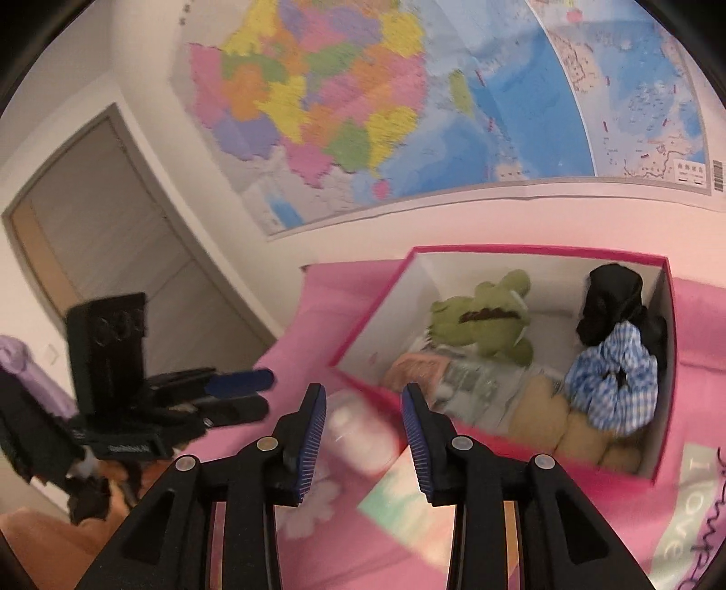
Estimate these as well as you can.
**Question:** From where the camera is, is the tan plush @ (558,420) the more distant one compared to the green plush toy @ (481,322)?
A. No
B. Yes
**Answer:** A

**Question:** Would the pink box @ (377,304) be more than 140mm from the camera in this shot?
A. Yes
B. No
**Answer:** A

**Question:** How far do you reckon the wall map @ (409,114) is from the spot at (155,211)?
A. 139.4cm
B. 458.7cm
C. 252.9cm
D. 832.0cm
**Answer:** A

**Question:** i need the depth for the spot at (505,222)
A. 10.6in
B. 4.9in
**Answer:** A

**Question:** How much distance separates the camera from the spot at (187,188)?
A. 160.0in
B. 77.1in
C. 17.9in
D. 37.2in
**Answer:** D

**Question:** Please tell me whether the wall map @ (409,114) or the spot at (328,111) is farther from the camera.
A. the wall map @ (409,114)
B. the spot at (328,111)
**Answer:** B

